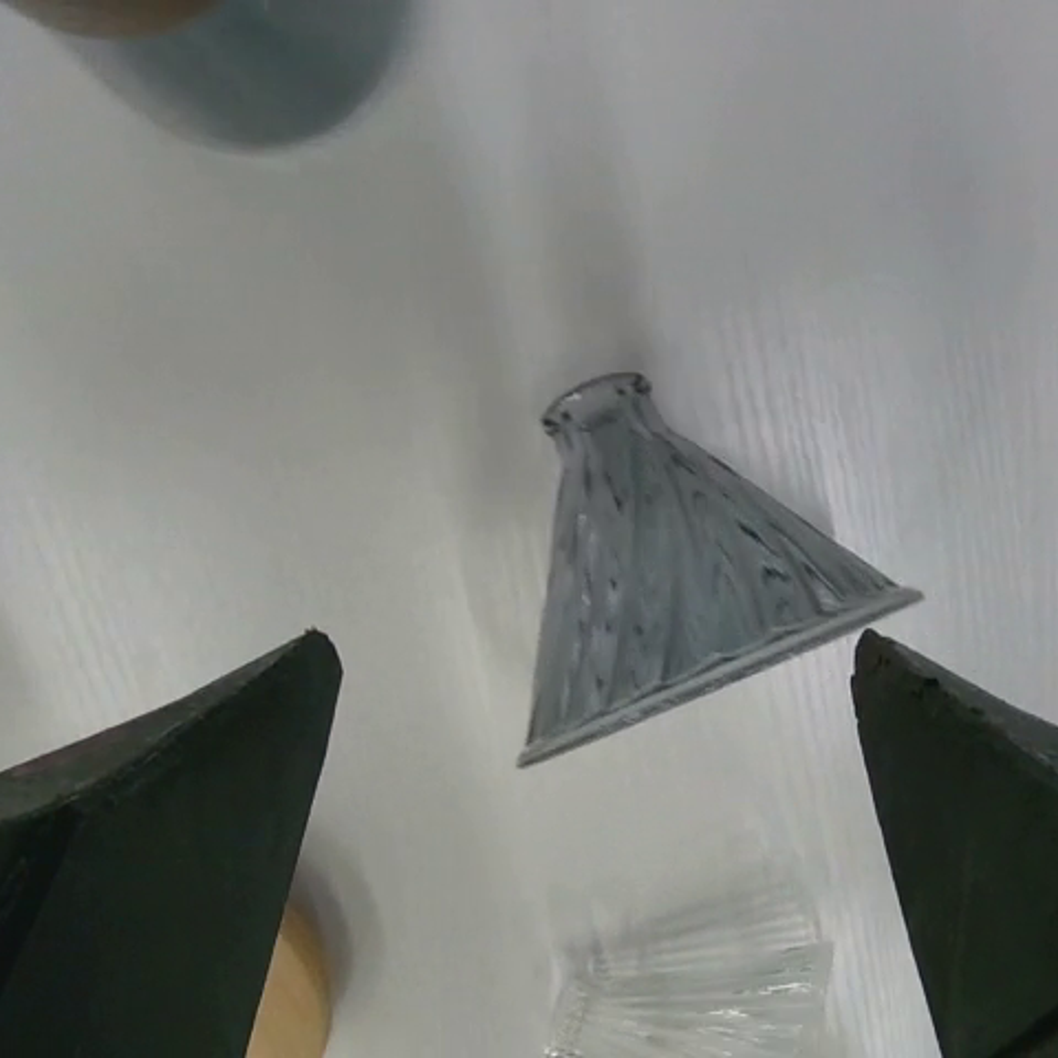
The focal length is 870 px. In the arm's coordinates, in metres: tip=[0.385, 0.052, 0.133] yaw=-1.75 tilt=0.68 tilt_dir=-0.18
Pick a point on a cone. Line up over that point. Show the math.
Cone: at (644, 534)
Where the gripper would land: (598, 534)
Error right in the picture ≈ 0.013 m
Error up in the picture ≈ 0.000 m
Picture right, in the arm's axes = (cos(yaw), sin(yaw)) = (cos(-1.75), sin(-1.75)) = (-0.178, -0.984)
Picture up, in the arm's axes = (-sin(yaw), cos(yaw)) = (0.984, -0.178)
Move = error right * picture right + error up * picture up = 0.013 * (-0.178, -0.984) + 0.000 * (0.984, -0.178) = (-0.002, -0.013) m
Goal = tip + move = (0.385, 0.052) + (-0.002, -0.013) = (0.383, 0.039) m
Distance to move = sqrt((-0.002)^2 + (-0.013)^2) = 0.013 m
Lined up to begin with (within 0.02 m)? 0.013 < 0.02, so yes
